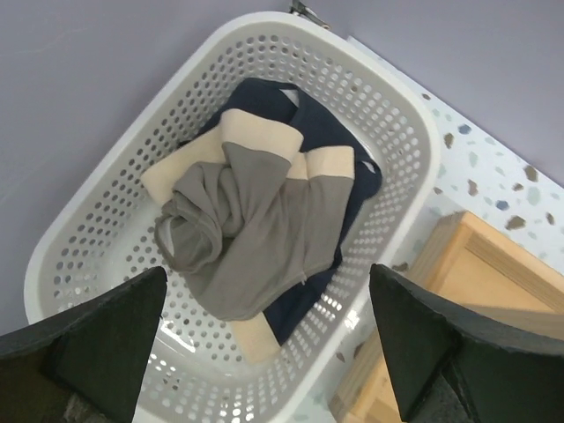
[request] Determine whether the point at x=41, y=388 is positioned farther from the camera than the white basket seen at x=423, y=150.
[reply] nope
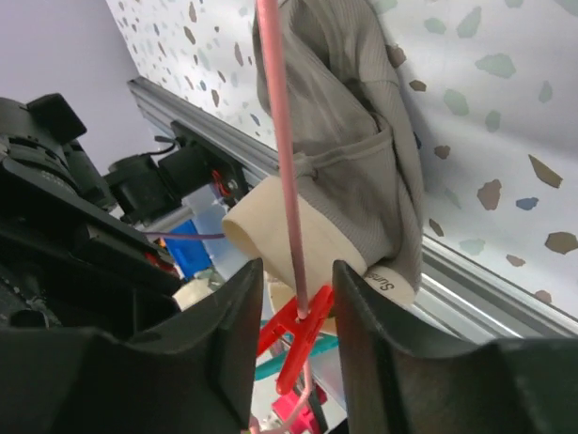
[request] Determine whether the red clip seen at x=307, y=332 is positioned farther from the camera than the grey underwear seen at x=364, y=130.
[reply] nope
